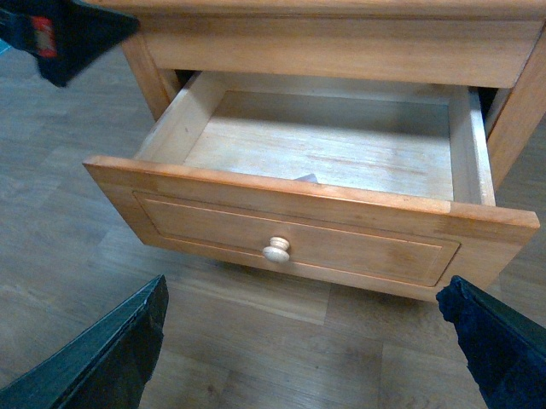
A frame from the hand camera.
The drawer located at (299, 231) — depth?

~30.1 centimetres.

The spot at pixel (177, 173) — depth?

~28.8 centimetres.

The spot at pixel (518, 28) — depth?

~27.3 centimetres.

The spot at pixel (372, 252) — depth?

~29.6 centimetres.

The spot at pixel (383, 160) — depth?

~42.2 centimetres.

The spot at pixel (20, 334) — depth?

~66.0 centimetres.

